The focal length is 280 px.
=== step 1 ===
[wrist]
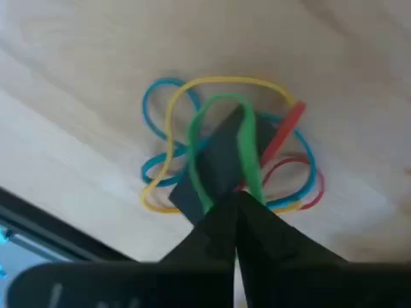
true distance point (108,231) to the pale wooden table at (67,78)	9.7 cm
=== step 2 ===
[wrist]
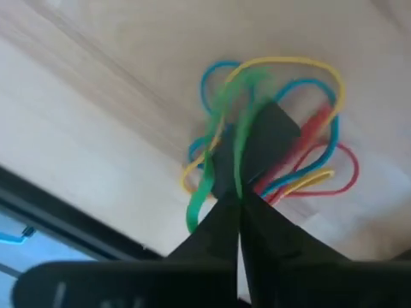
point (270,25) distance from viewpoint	10.5 cm
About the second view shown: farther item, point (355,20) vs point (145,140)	point (145,140)
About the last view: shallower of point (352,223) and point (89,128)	point (89,128)
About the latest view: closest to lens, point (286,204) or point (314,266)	point (314,266)
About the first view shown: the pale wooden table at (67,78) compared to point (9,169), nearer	the pale wooden table at (67,78)
